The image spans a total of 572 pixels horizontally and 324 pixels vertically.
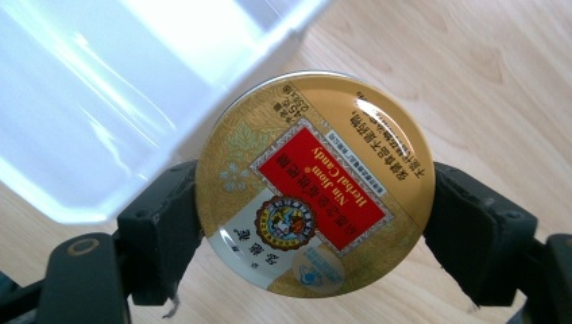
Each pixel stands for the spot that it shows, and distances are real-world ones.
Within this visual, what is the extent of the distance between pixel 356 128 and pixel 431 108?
20.5cm

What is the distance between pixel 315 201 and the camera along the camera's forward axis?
0.081 meters

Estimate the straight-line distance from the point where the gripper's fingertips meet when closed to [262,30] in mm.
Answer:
168

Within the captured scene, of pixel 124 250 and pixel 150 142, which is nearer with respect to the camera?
pixel 124 250

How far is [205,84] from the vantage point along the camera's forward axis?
23.6 centimetres

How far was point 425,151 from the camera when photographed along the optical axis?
7.9 centimetres

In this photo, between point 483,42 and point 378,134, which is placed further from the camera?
point 483,42

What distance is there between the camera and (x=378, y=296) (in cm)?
26.2

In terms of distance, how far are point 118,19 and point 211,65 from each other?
0.260 feet

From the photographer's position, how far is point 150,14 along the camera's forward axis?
0.229 metres

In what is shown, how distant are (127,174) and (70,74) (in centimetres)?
8.9

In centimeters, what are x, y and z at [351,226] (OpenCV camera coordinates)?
(1.9, 1.8, 8.3)

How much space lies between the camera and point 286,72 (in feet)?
0.783

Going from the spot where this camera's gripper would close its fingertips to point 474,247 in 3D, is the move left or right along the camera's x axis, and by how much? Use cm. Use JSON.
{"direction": "right", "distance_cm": 3.7}

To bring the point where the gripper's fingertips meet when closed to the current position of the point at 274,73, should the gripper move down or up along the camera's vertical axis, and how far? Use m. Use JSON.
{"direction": "up", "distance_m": 0.078}

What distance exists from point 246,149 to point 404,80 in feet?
0.691

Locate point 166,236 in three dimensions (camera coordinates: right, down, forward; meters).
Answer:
(-0.028, 0.018, 0.069)

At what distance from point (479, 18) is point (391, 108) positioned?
241mm

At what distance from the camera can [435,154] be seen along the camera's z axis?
253 mm

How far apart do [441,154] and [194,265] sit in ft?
0.764

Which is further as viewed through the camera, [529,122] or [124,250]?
[529,122]

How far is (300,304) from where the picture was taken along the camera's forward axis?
259 millimetres

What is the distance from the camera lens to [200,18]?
0.231 m

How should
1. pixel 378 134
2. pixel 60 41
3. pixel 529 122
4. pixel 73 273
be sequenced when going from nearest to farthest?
pixel 73 273 → pixel 378 134 → pixel 60 41 → pixel 529 122

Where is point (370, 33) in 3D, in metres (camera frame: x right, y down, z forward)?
(0.070, -0.106, 0.240)

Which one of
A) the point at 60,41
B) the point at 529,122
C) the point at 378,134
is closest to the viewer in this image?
the point at 378,134

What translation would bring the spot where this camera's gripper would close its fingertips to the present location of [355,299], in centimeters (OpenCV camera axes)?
(5.4, 11.6, 14.9)
